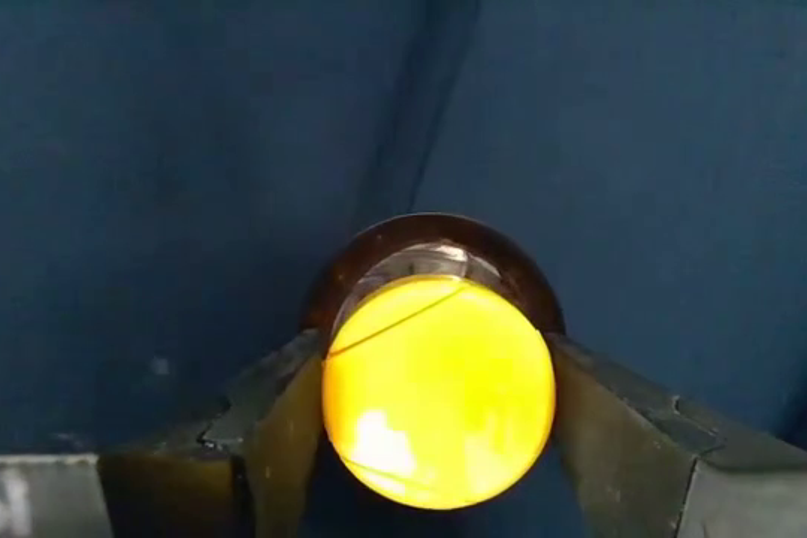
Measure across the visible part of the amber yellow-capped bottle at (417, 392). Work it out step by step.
True size ≈ 4.5 cm
Opposite edges: (335, 450), (526, 318)
Size in pixels = sqrt((526 - 335)^2 + (450 - 318)^2) = 232 px
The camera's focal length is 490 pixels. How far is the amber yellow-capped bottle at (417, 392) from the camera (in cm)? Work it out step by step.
Depth = focal length * true size / size in pixels = 490 * 4.5 / 232 = 9.5 cm
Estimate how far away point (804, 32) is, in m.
0.175
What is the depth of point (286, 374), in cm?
8.2
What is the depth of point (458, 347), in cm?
9.1
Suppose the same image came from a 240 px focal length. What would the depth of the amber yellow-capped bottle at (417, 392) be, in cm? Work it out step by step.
Depth = focal length * true size / size in pixels = 240 * 4.5 / 232 = 4.7 cm
